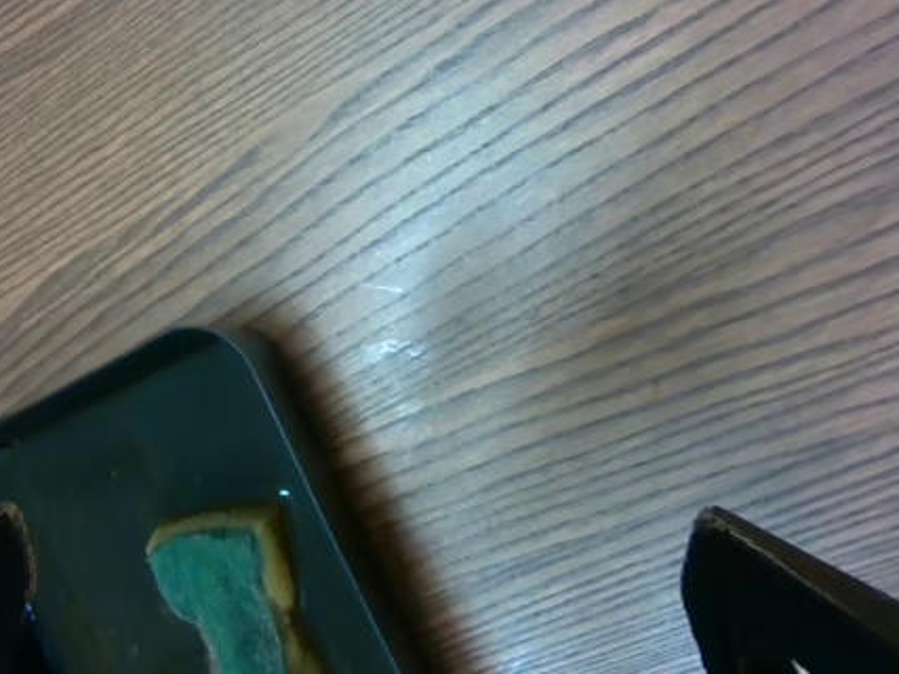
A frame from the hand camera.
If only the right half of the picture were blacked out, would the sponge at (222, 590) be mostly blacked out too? No
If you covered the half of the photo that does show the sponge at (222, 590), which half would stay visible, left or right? Right
